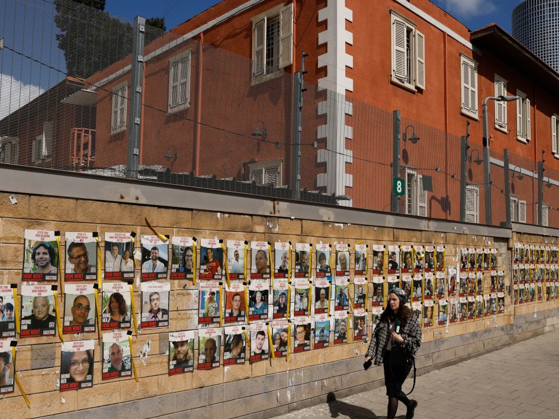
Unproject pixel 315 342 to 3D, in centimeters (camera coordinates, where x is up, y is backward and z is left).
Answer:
(-171, -694, -46)

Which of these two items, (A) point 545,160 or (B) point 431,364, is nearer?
(B) point 431,364

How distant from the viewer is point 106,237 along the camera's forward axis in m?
4.87

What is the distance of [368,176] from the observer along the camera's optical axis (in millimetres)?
8304

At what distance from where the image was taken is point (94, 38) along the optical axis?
5178 mm

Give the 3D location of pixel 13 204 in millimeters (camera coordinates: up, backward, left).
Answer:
(42, -4306, 2164)

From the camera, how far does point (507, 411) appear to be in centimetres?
710

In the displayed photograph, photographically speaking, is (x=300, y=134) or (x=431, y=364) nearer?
(x=300, y=134)

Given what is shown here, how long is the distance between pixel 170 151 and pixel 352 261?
323cm

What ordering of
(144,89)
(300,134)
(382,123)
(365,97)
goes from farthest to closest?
(365,97) → (382,123) → (300,134) → (144,89)

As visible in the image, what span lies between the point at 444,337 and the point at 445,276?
3.43ft

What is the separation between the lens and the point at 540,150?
75.3 ft

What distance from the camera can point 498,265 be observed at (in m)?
11.5

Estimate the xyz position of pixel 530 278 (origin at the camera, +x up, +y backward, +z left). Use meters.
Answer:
(-1.62, -12.96, -5.88)

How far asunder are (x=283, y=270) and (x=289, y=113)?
2062 mm

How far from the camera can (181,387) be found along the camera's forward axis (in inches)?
212

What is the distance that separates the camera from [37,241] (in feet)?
14.5

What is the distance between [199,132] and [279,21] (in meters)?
9.26

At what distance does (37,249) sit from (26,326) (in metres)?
0.64

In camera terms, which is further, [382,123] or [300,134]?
[382,123]

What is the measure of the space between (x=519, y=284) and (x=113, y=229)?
10279 millimetres

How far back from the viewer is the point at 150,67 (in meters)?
5.52

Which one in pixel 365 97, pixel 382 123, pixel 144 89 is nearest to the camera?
pixel 144 89
